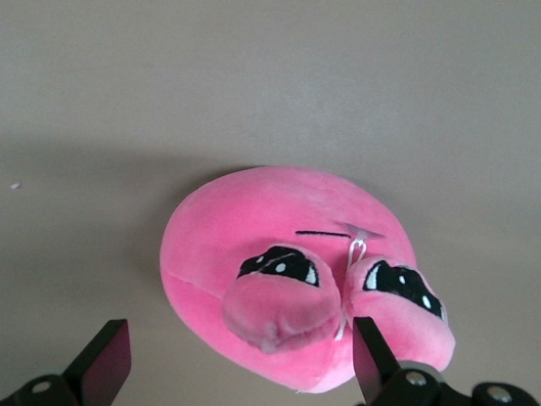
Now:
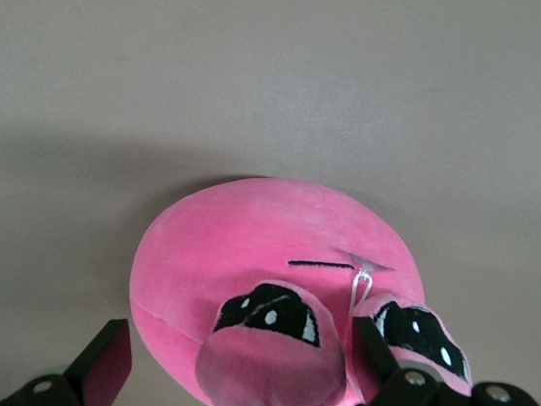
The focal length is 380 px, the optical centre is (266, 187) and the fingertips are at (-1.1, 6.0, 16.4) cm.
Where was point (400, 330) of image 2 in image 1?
[389, 281]
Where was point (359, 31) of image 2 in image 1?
[357, 35]
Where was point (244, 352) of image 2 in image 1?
[259, 290]
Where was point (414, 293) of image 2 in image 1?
[404, 260]
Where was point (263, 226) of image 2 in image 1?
[274, 203]
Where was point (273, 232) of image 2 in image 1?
[282, 208]
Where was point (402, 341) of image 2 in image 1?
[391, 289]
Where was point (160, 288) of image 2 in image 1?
[188, 256]
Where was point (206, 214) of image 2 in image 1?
[225, 195]
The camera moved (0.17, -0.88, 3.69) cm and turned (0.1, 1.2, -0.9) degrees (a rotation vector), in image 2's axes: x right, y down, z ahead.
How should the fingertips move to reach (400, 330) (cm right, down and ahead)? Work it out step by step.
In image 1: (389, 281)
Lens distortion: small
Without the rotation = (389, 281) rotated by (-0.1, -1.2, 0.9) degrees = (379, 283)
Shift in y = 283 - 330 = -47 px
Pixels from centre = 283 - 187 = 96 px
Depth = (focal length × move down - pixels from centre × move ahead) / shift = (380 × (-0.88) - 96 × 3.69) / (-47) = (-334.4 - 354.24) / (-47) = -688.64 / (-47) = 14.7 cm
Right of the camera = (x - centre x) × depth / focal length = (400 - 266) × 14.7 / 380 = 5.2 cm
Down from the camera = (y - centre y) × depth / focal length = (330 - 187) × 14.7 / 380 = 5.5 cm
Offset = (right, down, depth) - fingertips = (5.2, 5.5, 14.7) - (-1.1, 6.0, 16.4) = (6.3, -0.5, -1.7) cm
Is that point where the fingertips would close? no
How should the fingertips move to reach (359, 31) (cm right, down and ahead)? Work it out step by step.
In image 1: (357, 35)
Lens distortion: small
Without the rotation = (357, 35) rotated by (-0.1, -1.2, 0.9) degrees = (351, 38)
Shift in x = 351 - 359 = -8 px, too small to triangulate
Estimated depth ≈ 29.3 cm
Right of the camera = (x - centre x) × depth / focal length = (359 - 266) × 29.3 / 380 = 7.2 cm
Down from the camera = (y - centre y) × depth / focal length = (31 - 187) × 29.3 / 380 = -12.0 cm
Offset = (right, down, depth) - fingertips = (7.2, -12.0, 29.3) - (-1.1, 6.0, 16.4) = (8.3, -18.0, 12.9) cm
Is that point where the fingertips would close? no
